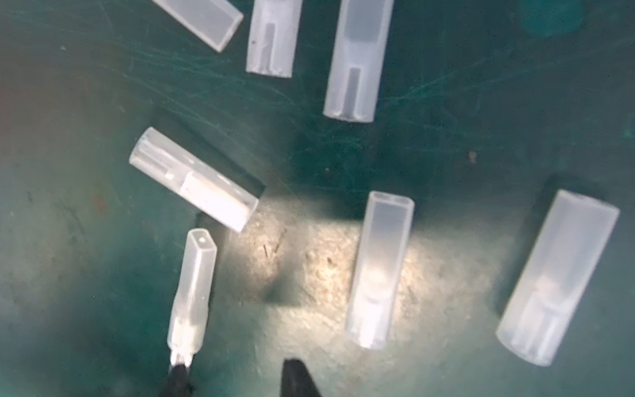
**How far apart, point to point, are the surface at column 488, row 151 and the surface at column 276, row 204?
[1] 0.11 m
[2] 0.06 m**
2

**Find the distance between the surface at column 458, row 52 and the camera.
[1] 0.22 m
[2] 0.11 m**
2

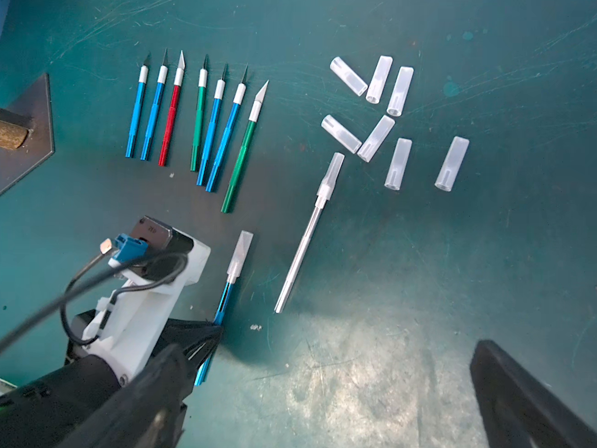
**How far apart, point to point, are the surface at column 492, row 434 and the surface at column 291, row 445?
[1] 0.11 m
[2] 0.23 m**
2

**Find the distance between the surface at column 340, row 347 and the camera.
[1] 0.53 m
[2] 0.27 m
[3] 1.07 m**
2

